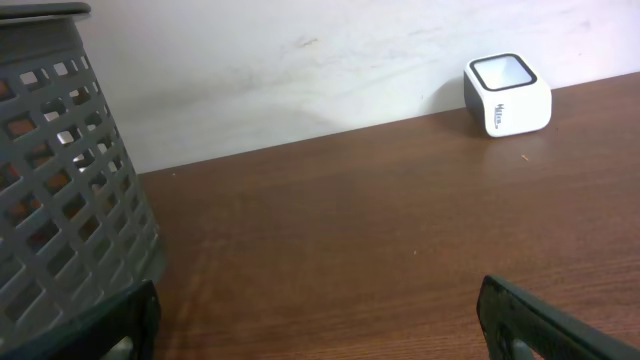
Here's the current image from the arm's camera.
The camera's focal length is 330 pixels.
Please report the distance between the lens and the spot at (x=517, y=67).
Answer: 19.3 in
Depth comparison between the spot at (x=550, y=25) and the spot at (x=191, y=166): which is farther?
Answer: the spot at (x=191, y=166)
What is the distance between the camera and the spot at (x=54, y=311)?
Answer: 9.1 in
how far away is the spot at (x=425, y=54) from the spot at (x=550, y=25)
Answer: 7.8 in
